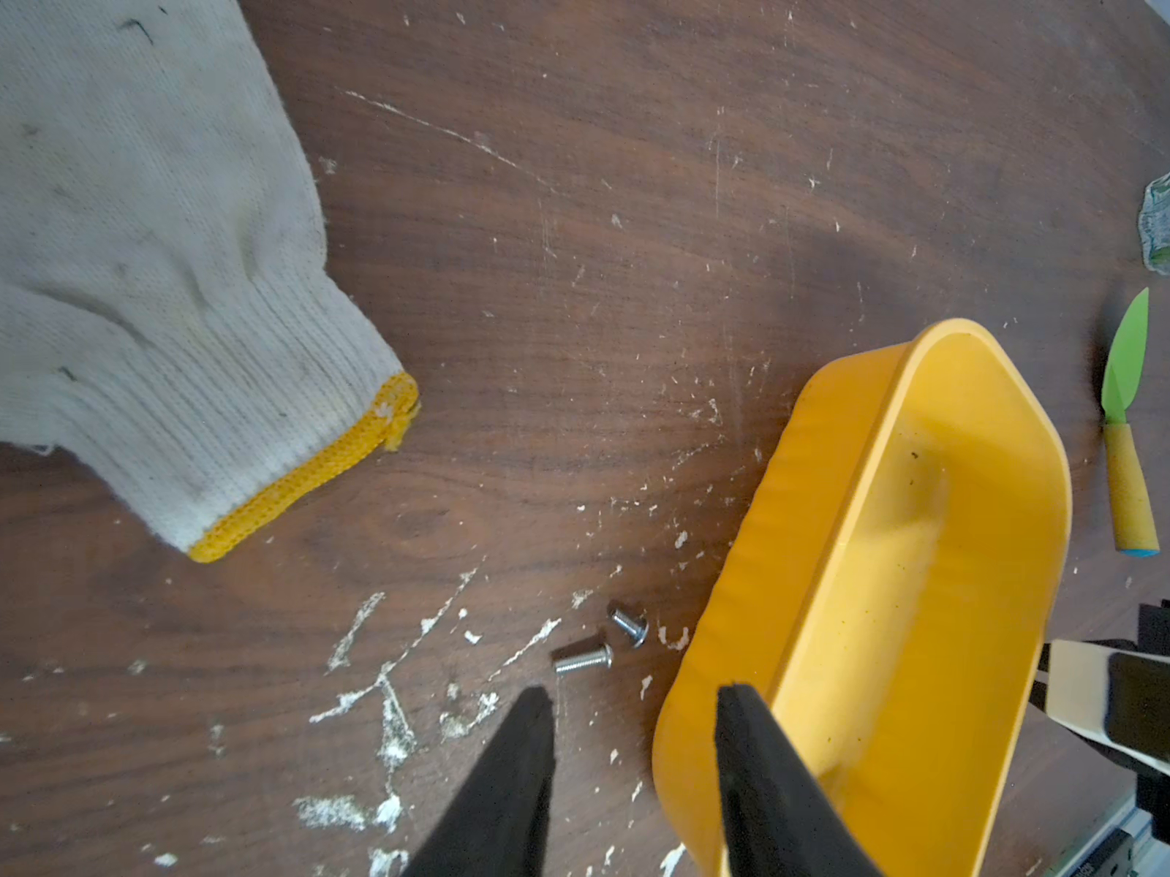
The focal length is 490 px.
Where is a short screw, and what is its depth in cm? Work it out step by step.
Position in the image: (602, 655)
Edges: (555, 671), (612, 653)
Apparent size = √((612 - 555)² + (671 - 653)²) = 60 px
Actual size ≈ 2.4 cm
Depth = focal length × actual size / apparent size = 490 × 2.4 / 60 = 19.6 cm
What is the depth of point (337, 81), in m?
0.152
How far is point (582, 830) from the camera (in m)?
0.199
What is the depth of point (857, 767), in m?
0.264
